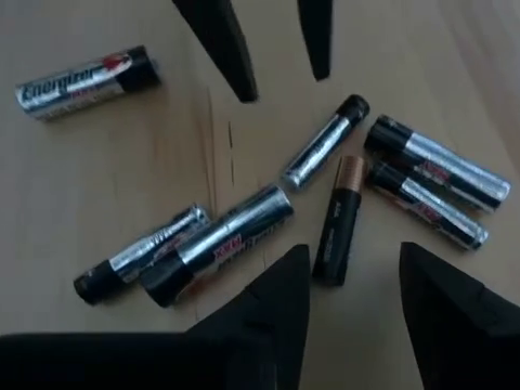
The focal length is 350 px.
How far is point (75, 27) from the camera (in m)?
0.156
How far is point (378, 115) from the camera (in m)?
0.139
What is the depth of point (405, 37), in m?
0.156
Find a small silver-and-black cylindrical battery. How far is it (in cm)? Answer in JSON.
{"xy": [394, 184], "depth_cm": 11.9}
